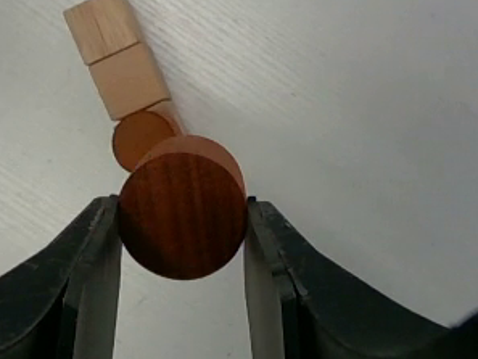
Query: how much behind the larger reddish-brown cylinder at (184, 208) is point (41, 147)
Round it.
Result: 20 cm
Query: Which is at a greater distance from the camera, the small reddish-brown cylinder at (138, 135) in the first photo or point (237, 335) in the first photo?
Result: point (237, 335) in the first photo
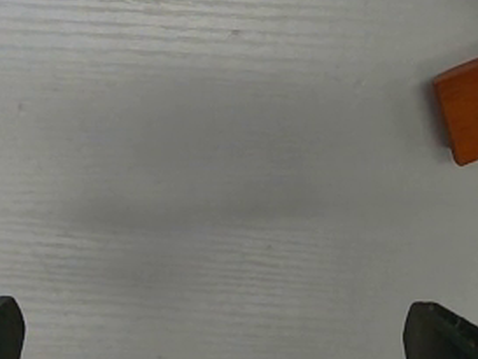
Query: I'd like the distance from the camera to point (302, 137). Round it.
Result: 24 cm
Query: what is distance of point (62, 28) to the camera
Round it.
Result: 23 cm
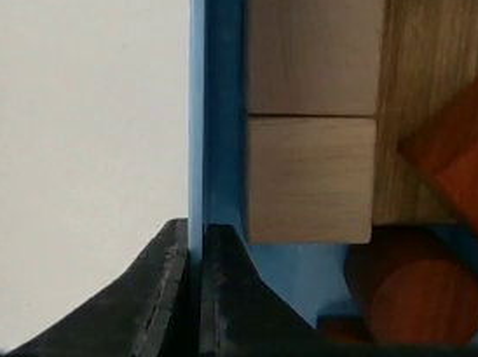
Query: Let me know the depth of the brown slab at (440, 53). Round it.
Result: 16 cm
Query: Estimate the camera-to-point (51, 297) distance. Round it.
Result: 34 cm
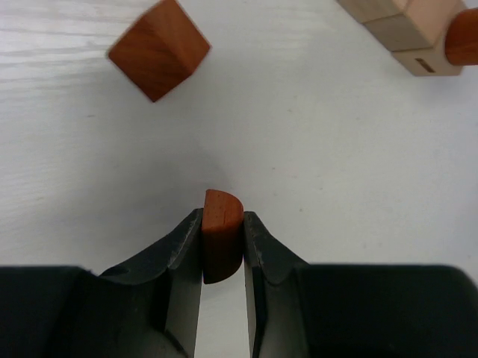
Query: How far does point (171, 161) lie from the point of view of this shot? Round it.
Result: 15 cm
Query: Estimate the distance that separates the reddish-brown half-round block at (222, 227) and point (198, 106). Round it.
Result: 7 cm
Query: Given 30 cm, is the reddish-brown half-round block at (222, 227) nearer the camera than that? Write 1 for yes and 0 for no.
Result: 1
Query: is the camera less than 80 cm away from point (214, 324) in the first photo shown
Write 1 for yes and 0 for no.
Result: 1
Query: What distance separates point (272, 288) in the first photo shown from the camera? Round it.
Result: 10 cm
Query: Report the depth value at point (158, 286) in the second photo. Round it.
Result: 24 cm
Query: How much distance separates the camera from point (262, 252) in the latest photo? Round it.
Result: 9 cm
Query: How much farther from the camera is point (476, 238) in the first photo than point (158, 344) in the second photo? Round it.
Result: 10 cm
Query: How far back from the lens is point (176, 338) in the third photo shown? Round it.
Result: 9 cm
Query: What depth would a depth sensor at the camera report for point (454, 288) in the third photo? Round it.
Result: 16 cm
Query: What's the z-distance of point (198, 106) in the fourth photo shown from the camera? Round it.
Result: 15 cm
